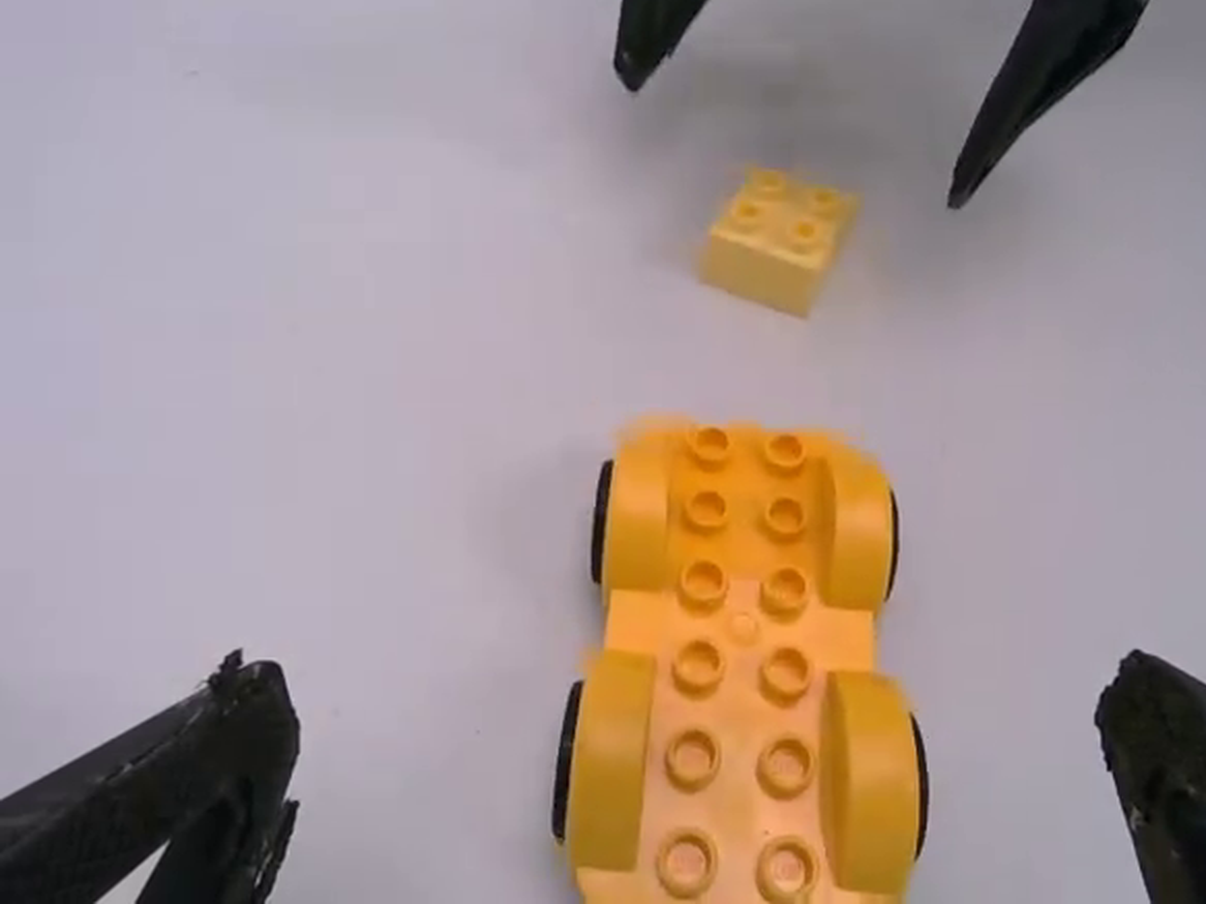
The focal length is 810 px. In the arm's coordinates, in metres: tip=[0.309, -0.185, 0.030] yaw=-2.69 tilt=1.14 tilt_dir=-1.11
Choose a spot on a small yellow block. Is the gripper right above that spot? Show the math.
Small yellow block: at (774, 240)
Where the gripper would land: (684, 809)
Error right in the image ≈ 0.025 m
Error up in the image ≈ 0.143 m
Image right, in the arm's axes = (cos(yaw), sin(yaw)) = (cos(-2.69), sin(-2.69)) = (-0.900, -0.436)
Image up, in the arm's axes = (-sin(yaw), cos(yaw)) = (0.436, -0.900)
Move = error right · image right + error up · image up = 0.025 · (-0.900, -0.436) + 0.143 · (0.436, -0.900) = (0.040, -0.140) m
New position = tip + move = (0.309, -0.185) + (0.040, -0.140) = (0.349, -0.325) m
Distance to move = √(0.040² + (-0.140)²) = 0.146 m
Lined up (within 0.02 m)? 0.146 ≥ 0.02, so no
